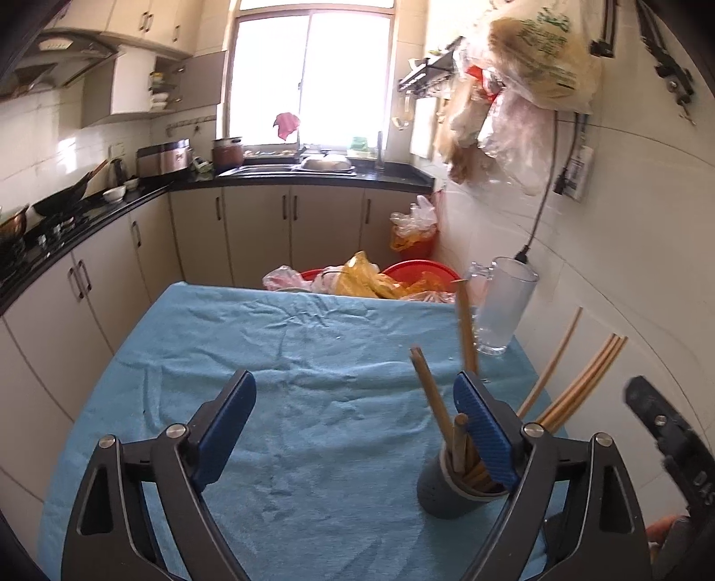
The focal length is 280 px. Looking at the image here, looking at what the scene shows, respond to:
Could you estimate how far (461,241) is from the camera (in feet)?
3.188

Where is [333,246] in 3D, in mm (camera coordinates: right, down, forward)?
(-119, -273, 1439)

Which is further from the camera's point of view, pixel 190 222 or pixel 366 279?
pixel 190 222

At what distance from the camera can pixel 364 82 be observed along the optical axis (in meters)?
1.428

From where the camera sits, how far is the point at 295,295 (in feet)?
1.675

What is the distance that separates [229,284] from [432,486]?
1.595 m

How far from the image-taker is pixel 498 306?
0.388m

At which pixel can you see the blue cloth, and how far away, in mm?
(291, 358), 381 mm

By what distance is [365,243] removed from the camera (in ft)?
4.700

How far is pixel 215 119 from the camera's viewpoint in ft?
4.666

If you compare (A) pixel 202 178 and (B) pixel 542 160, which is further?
(A) pixel 202 178

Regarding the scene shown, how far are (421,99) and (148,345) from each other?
1.699 meters

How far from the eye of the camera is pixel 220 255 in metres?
1.431

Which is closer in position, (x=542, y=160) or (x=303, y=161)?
(x=542, y=160)

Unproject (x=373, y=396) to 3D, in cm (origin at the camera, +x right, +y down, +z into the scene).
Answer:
(2.4, 12.8, 34.2)

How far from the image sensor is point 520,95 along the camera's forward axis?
15.26 inches

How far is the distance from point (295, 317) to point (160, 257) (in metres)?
1.257

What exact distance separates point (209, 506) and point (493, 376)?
0.421 meters
